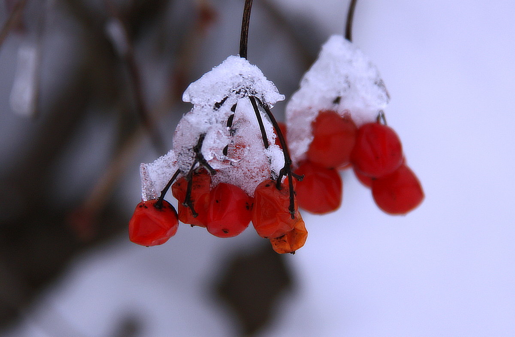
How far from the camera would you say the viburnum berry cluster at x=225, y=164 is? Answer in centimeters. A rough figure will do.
7 centimeters
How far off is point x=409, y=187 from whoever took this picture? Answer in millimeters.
90 millimeters
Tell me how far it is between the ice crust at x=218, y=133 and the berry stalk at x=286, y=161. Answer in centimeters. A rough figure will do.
1 centimeter
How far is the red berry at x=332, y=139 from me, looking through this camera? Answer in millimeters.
83 millimeters
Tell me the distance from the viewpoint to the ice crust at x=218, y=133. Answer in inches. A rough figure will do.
3 inches
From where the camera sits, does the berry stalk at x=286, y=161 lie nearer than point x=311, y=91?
yep
